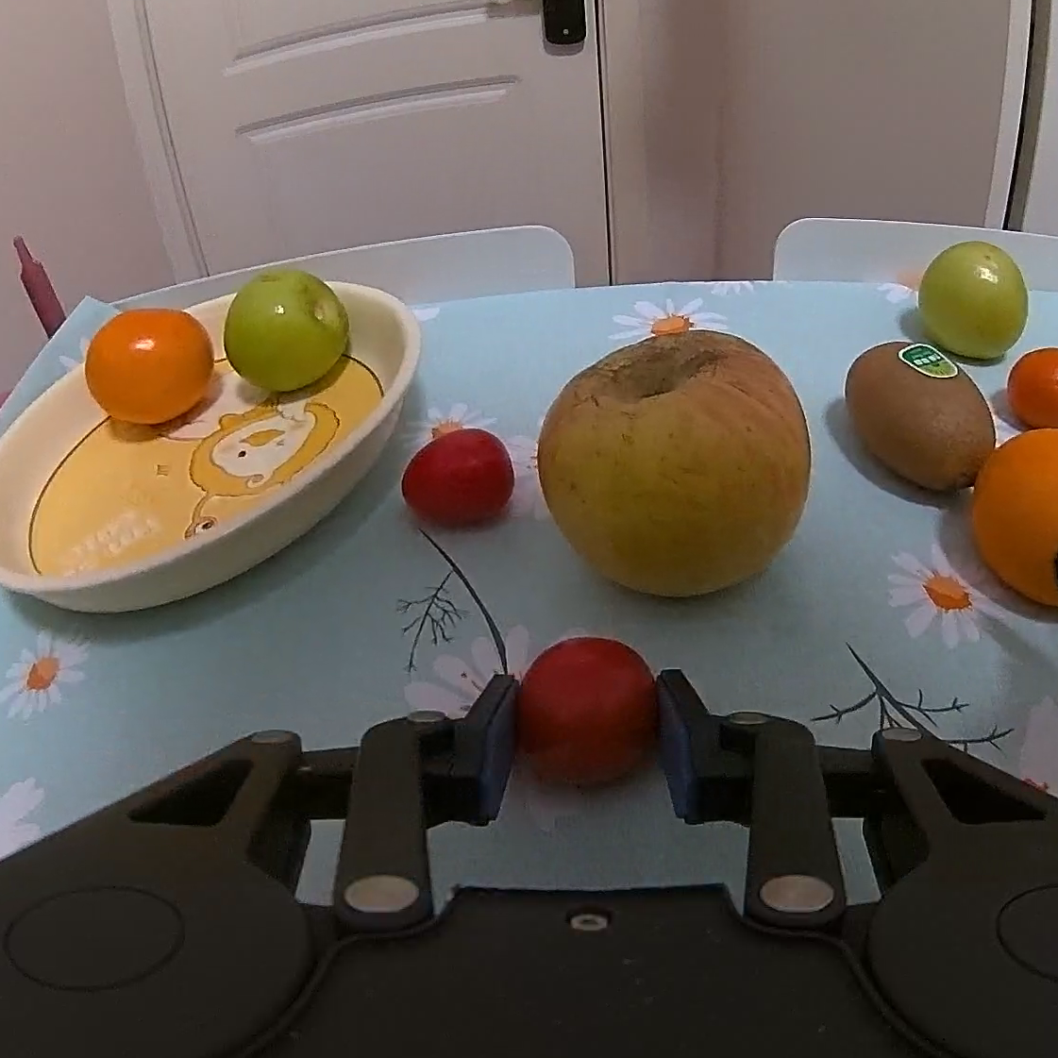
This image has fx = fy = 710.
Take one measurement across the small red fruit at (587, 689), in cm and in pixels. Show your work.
Actual span ≈ 3.2 cm
Opposite edges: (587, 636), (587, 786)
Span in the image = 786 - 636 = 150 px
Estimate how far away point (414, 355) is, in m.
0.235
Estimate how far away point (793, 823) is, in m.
0.073
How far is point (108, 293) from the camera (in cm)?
90.2
